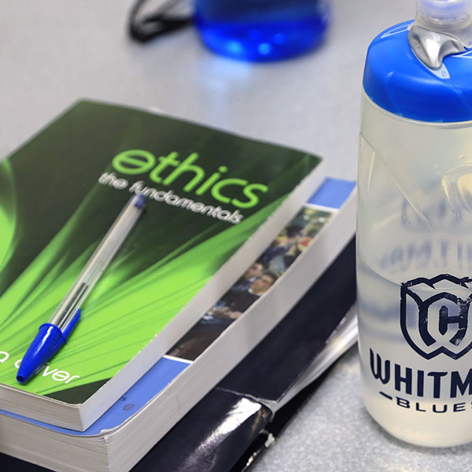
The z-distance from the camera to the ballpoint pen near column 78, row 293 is 73 centimeters.
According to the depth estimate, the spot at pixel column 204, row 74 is 104 centimeters from the camera.
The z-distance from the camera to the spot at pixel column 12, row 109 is 101 centimeters.
